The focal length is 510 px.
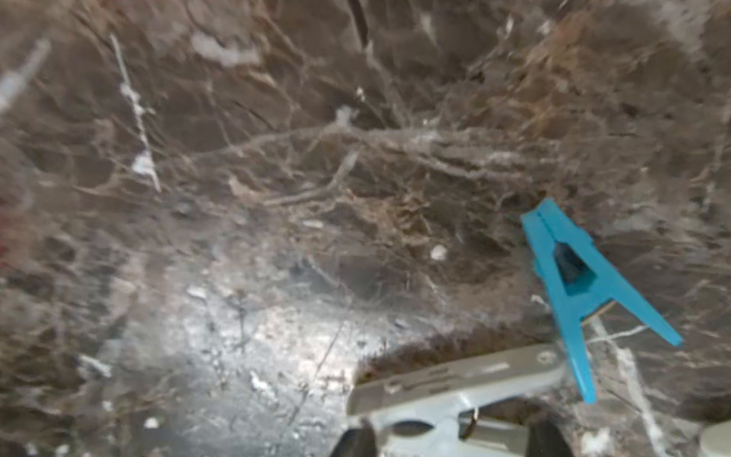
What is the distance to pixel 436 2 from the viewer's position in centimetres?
11.4

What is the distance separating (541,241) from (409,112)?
0.043 m

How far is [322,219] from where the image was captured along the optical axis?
132 millimetres

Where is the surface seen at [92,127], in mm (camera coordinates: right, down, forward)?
(-63, -23, 131)

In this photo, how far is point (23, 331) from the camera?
0.147 metres

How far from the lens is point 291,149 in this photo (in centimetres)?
12.7

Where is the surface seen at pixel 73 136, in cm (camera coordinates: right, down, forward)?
(-6.7, -2.1, 13.2)

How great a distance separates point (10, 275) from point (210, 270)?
0.157ft

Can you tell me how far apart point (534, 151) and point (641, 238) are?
0.037 m

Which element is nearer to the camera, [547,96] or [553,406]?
[547,96]

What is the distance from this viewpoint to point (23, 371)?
150 mm

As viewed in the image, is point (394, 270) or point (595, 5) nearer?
point (595, 5)

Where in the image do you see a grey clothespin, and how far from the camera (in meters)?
(455,398), 0.128 meters

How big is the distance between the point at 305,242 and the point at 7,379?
0.271 feet

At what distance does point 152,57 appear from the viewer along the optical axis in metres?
0.125

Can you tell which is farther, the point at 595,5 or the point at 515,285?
the point at 515,285

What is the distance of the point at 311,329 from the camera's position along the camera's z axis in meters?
0.140

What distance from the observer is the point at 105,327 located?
5.69 inches
